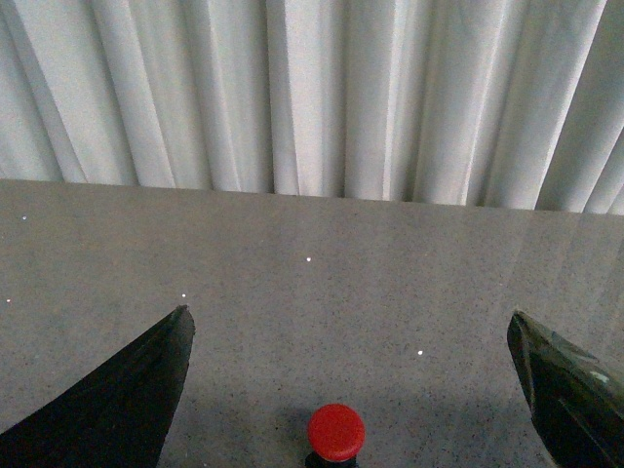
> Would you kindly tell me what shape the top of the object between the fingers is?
Round, like a disc
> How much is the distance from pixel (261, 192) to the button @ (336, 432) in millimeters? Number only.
571
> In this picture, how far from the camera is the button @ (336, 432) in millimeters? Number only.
251
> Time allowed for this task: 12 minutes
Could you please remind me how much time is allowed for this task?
The time allowed is 12 minutes.
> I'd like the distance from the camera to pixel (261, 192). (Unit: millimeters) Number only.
767
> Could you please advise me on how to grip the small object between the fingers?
Line the fingers up on either side of it and close them gently.
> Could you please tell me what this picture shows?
A small object with a rounded red top and a black lower part sits on a speckled grey-brown surface between two dark gripper fingers, with a pale grey curtain behind.
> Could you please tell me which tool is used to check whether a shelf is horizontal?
A spirit level
